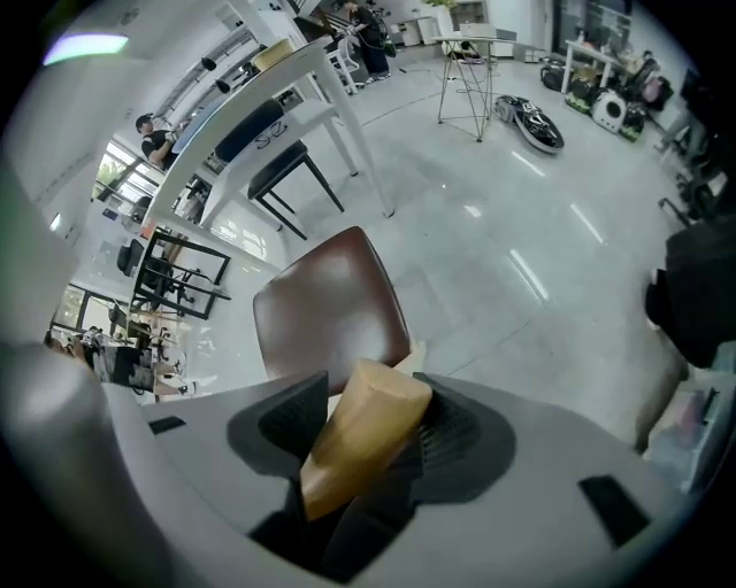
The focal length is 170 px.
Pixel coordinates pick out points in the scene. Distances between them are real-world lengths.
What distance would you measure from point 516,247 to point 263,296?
3.257 feet

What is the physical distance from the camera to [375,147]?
43.34 inches

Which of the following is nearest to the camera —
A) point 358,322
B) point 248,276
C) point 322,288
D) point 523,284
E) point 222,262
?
point 358,322

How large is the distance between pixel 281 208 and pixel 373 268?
132.6cm

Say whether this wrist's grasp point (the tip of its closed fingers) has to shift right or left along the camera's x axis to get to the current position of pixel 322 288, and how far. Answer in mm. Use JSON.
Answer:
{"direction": "left", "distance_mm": 97}

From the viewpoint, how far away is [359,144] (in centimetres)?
49.7

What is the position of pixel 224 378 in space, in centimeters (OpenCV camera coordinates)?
(-112.0, 67.9, 103.7)

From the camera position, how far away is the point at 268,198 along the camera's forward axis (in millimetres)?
1363

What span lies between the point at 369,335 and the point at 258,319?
13.09 inches

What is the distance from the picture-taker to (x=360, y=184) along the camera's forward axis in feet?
3.379

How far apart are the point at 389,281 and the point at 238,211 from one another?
7.159 feet

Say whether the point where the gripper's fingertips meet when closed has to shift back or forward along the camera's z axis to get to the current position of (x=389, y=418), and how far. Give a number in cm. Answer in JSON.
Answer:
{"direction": "back", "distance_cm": 5.3}

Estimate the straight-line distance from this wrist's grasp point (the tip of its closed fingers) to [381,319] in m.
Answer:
0.220

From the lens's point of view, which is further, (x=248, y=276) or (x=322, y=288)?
(x=248, y=276)

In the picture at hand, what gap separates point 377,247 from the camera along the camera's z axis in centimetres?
85.5

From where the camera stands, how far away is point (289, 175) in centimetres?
141.2

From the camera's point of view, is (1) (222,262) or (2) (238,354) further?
(1) (222,262)

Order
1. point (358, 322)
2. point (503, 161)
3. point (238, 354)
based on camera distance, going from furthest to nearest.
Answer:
point (238, 354)
point (503, 161)
point (358, 322)

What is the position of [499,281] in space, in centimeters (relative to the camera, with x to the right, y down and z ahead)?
(54.1, -3.9, 61.9)

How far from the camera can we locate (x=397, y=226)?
849 millimetres

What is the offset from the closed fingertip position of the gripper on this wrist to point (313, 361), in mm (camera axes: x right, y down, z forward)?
(-113, 98, 244)

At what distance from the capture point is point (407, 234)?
2.683ft

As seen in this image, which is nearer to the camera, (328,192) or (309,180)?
(328,192)

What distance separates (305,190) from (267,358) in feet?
4.307

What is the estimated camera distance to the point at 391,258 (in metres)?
0.813

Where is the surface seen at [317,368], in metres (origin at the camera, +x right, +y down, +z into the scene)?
(-0.108, 0.163, 0.342)

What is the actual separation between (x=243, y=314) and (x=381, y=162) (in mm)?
1455
